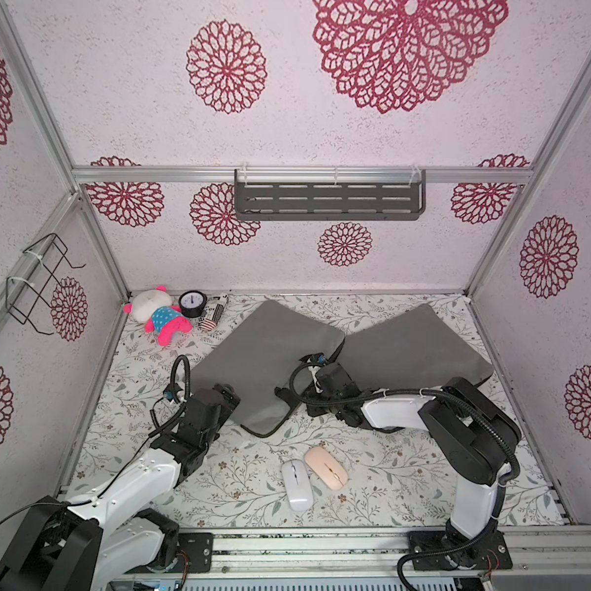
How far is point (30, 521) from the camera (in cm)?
43.0
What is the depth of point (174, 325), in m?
1.067
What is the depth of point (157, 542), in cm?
62.7
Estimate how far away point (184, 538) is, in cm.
77.7
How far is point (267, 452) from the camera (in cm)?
89.4
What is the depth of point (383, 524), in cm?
79.4
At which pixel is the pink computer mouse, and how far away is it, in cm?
(324, 465), 85.0 cm
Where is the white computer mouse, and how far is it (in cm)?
(297, 481), 82.7 cm
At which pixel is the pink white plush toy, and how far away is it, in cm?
(154, 308), 110.1 cm
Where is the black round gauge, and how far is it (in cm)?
(192, 302), 117.7 cm
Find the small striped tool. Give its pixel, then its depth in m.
(209, 323), 1.114 m
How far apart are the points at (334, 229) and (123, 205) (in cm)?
60.9
